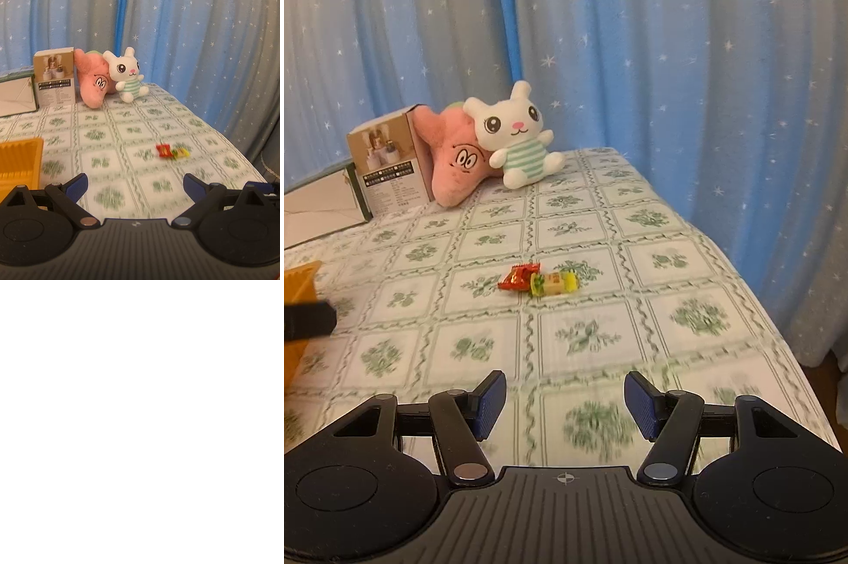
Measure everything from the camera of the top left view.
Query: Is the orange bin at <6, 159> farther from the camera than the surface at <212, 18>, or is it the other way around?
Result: The surface at <212, 18>.
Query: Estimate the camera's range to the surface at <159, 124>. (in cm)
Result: 46.2 cm.
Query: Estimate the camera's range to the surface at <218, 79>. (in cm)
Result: 77.5 cm.
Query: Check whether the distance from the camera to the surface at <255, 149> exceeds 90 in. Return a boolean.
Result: False
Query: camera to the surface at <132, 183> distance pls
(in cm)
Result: 29.4 cm.
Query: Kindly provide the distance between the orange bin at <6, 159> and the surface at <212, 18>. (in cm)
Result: 98.4 cm.
